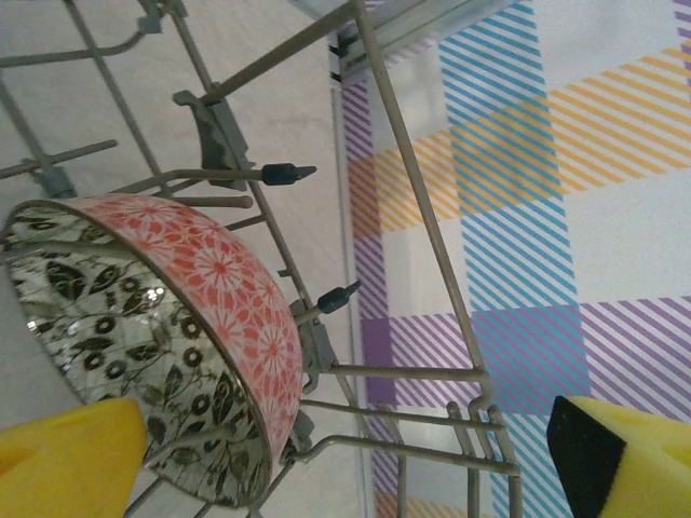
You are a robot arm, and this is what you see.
### Between the point at [233, 261] and the point at [224, 141], how much farther out is the latter?
71 mm

### camera to the point at [76, 174] distance pls
213 mm

### camera to the point at [335, 433] distance pls
331 mm

### Let me check the distance from the point at [645, 199] to the point at [76, 174].
366 mm

### So how far away from us is the point at [645, 199] in this picture?
304 mm

